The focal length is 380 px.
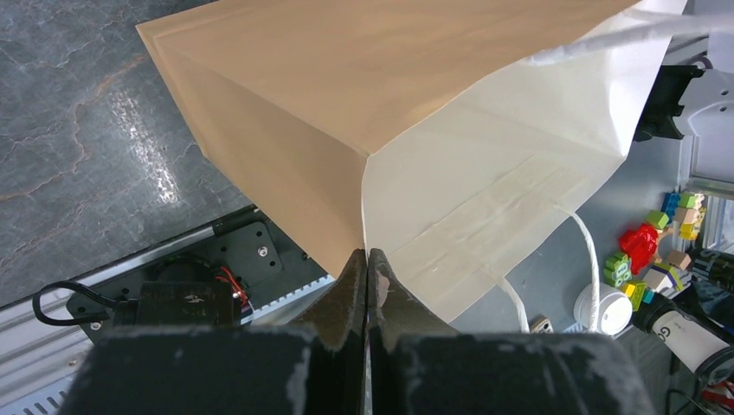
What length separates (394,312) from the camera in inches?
3.32

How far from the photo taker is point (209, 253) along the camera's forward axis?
39.8 cm

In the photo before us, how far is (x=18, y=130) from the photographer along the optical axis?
12.21 inches

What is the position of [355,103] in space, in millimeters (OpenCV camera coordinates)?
(-6, -37, 130)

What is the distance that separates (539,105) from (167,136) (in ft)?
1.08

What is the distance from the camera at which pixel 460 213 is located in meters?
0.28

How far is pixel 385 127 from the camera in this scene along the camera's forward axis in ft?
0.38

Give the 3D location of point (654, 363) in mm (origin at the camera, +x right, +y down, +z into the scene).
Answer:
(1835, 1010, 2411)

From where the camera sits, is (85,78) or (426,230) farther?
(85,78)

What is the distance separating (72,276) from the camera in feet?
1.17

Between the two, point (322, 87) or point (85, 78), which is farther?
point (85, 78)

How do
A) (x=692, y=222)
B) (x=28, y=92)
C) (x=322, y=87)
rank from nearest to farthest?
(x=322, y=87)
(x=28, y=92)
(x=692, y=222)

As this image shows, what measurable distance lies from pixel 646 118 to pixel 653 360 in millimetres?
2660

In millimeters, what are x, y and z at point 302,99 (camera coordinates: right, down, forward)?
(-26, -40, 138)

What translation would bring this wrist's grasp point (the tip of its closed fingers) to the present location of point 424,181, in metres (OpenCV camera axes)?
(0.039, -0.038, 0.120)

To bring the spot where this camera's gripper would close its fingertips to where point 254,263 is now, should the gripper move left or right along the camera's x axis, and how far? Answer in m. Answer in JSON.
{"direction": "left", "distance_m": 0.131}

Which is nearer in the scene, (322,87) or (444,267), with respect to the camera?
(322,87)

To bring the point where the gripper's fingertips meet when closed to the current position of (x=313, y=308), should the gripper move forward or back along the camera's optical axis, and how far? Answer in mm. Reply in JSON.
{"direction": "back", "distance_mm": 61}

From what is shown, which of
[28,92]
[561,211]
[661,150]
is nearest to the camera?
[561,211]

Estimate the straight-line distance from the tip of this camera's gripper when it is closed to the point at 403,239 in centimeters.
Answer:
11.4

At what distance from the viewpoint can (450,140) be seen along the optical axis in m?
0.28

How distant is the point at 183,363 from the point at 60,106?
39.4 centimetres

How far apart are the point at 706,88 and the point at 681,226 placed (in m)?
0.48

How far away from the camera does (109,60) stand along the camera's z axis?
321mm

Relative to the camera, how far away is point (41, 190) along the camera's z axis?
1.076ft

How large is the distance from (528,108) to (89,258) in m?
0.42

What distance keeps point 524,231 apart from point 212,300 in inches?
9.53
